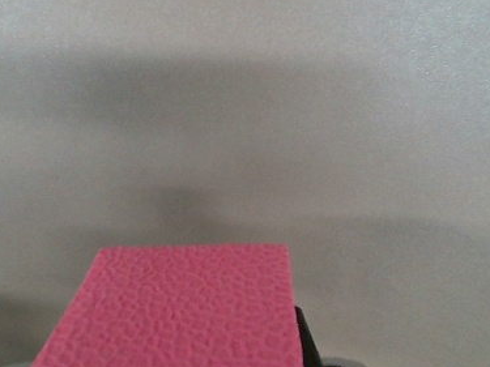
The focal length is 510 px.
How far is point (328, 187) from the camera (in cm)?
23.4
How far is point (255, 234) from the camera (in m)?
0.244
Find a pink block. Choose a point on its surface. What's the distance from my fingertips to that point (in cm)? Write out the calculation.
Where the fingertips would meet: pixel (190, 328), depth ≈ 16.4 cm
Pink block: pixel (173, 351), depth ≈ 10.9 cm
Forward = object depth - fingertip depth = 10.9 - 16.4 = -5.5 cm
Right of the fingertips ≈ 0.0 cm
Down from the fingertips ≈ -1.5 cm
Distance = sqrt(forward^2 + right^2 + down^2) = sqrt((-5.5)^2 + 0.0^2 + (-1.5)^2) = 5.7 cm
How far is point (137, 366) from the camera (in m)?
0.106
